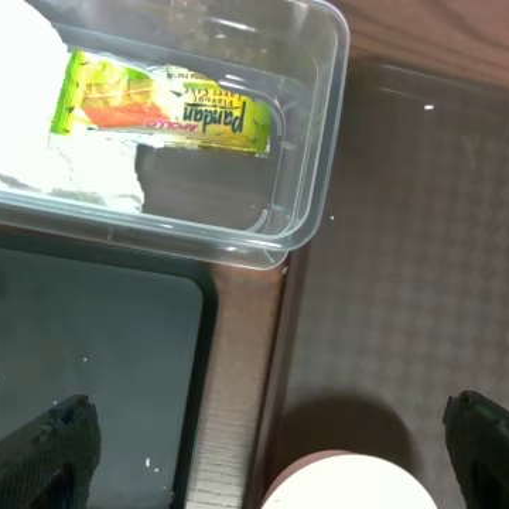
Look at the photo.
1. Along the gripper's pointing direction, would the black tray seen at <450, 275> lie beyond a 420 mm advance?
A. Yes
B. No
B
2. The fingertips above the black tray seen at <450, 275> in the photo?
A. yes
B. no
B
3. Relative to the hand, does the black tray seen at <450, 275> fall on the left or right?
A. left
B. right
B
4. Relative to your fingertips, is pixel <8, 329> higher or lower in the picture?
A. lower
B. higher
B
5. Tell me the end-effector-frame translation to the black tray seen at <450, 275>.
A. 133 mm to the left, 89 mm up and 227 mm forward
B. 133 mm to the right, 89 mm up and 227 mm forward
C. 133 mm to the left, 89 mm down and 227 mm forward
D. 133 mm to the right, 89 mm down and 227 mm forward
D
